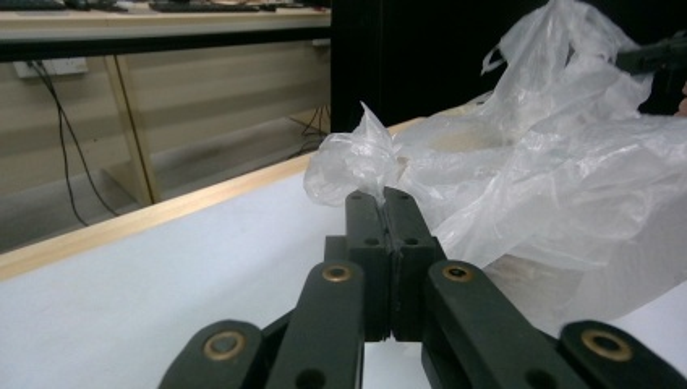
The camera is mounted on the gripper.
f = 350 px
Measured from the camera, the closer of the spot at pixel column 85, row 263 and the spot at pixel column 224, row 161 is the spot at pixel column 85, row 263.
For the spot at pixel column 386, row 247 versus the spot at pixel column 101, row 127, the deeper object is the spot at pixel column 101, row 127.
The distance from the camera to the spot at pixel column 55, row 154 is one hundred nineteen centimetres.
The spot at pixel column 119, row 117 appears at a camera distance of one hundred thirty centimetres.
